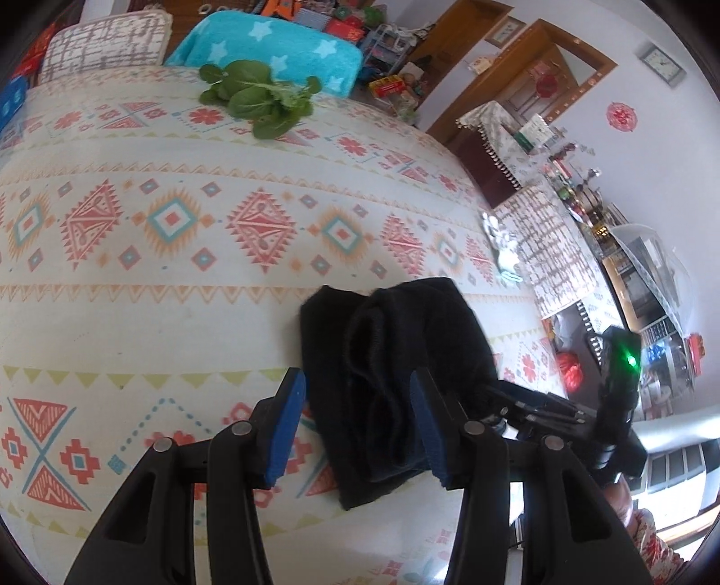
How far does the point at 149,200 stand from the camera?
0.200 m

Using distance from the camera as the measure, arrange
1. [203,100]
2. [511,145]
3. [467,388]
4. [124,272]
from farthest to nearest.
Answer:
[511,145] → [203,100] → [467,388] → [124,272]

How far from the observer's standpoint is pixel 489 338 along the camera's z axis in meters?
0.372

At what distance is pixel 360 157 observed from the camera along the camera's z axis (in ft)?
1.356

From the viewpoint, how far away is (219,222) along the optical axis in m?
0.234

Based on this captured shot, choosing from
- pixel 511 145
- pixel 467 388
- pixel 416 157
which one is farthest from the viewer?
pixel 511 145

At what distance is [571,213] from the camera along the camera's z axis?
3.430 feet

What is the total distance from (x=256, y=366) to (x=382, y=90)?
3.416m

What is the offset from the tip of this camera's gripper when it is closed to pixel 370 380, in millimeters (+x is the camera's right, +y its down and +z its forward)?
(9, 24, 71)

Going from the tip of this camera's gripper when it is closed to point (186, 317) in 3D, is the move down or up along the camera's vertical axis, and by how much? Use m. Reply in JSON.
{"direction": "up", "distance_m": 0.023}

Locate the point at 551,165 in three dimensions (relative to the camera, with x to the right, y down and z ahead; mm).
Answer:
(1157, -818, 1201)

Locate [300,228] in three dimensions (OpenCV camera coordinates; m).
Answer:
(-0.061, -0.078, 0.281)

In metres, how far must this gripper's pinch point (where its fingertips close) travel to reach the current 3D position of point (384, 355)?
0.078

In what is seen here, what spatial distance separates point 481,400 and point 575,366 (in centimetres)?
145.3

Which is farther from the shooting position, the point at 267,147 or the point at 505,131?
the point at 505,131

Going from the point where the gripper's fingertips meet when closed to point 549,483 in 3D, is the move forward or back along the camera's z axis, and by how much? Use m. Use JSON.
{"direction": "back", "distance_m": 0.081}

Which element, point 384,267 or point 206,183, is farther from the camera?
point 384,267

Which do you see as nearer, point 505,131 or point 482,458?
point 482,458

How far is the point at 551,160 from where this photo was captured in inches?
48.33

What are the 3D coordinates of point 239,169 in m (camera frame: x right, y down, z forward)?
(-0.138, -0.154, 0.273)

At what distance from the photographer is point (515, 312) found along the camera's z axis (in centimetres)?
45.4

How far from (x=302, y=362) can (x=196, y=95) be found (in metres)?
0.450

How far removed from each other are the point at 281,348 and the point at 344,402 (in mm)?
67

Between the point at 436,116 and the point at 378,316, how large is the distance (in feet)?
10.163

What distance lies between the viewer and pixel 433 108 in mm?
2428

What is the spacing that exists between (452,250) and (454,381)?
0.830 ft

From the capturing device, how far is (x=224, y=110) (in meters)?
0.309
